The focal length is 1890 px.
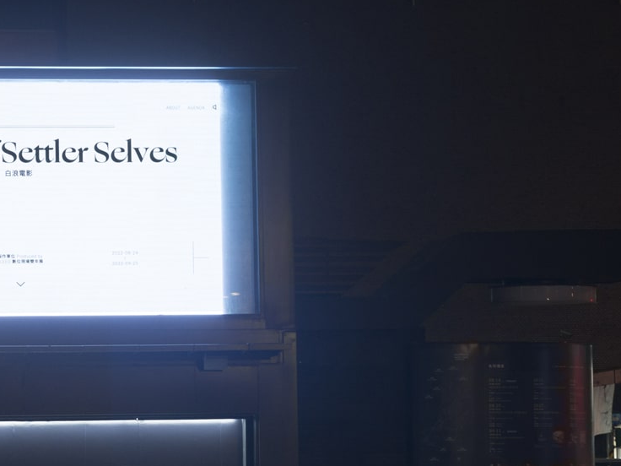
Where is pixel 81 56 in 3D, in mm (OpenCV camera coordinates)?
(-2731, -2111, 22462)

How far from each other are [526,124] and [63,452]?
9.03 meters

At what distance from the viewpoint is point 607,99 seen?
27839 mm

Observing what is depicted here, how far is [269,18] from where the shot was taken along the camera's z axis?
2688 cm

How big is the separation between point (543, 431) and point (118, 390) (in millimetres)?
5347

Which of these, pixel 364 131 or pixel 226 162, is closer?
pixel 226 162

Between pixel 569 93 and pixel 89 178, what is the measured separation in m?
8.55

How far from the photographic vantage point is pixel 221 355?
2229 centimetres

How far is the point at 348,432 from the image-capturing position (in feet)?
79.7

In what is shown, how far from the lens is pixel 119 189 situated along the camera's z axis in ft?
72.8

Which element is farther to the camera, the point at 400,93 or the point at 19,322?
the point at 400,93

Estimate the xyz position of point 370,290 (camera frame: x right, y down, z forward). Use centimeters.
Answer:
(78, 75, 2454)

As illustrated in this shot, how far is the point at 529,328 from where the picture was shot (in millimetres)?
27384

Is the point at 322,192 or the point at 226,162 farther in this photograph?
the point at 322,192

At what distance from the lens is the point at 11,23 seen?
2777 centimetres

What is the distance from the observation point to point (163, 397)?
22.4m

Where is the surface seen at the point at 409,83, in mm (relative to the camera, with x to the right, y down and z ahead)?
(1403, -2129, 27145)

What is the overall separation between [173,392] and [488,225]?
21.9ft

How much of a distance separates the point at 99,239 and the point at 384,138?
622 cm

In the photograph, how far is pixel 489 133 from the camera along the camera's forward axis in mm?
27359

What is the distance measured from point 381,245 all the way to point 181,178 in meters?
4.78
